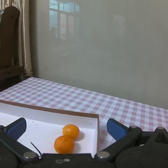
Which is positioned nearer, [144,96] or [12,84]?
[144,96]

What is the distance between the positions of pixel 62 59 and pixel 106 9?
29.3cm

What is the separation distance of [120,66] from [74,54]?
200mm

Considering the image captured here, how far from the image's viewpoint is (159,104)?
418 mm

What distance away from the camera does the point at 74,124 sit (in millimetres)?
276

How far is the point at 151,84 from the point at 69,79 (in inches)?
14.07

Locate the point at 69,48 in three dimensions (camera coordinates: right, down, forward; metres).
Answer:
(-0.059, -0.157, 0.525)

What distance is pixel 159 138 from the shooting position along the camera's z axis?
0.250ft

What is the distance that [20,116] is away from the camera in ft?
0.968

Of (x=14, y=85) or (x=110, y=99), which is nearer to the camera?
(x=110, y=99)

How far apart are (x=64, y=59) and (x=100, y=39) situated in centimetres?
19.3

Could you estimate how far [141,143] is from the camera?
3.17 inches

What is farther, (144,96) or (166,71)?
(144,96)

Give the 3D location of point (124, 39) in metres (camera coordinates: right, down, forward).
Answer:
(0.150, -0.159, 0.416)

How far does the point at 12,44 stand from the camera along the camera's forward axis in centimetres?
53.7

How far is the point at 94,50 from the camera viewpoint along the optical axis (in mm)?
482

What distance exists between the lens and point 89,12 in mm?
437
